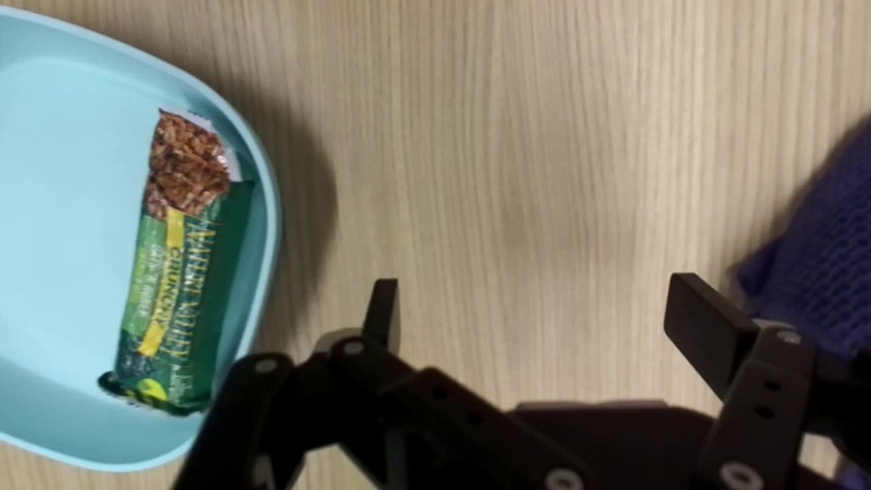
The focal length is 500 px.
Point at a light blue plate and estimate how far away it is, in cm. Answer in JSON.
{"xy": [86, 89], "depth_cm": 22.6}
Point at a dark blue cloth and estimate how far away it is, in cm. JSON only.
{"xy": [806, 276], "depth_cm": 18.1}
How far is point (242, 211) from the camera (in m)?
0.207
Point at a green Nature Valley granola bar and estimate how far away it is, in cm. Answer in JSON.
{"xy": [198, 191], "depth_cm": 20.0}
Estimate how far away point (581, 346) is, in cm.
22.8
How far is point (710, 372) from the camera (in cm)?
13.2
